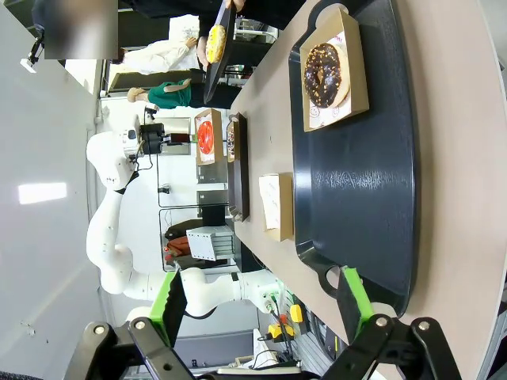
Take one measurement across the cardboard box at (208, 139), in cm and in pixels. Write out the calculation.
Physical size ≈ 14.6 cm
Edge pixels: (207, 109), (210, 163)
Size in pixels = √((210 - 207)² + (163 - 109)²) = 54 px
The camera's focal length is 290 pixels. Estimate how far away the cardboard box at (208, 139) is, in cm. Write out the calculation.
Depth = focal length · physical size / size in pixels = 290 · 14.6 / 54 = 78.4 cm
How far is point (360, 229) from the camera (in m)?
0.356
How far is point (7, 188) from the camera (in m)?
1.771
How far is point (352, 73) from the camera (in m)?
0.300
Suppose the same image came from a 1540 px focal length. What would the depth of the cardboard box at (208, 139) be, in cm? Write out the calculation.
Depth = focal length · physical size / size in pixels = 1540 · 14.6 / 54 = 416.4 cm
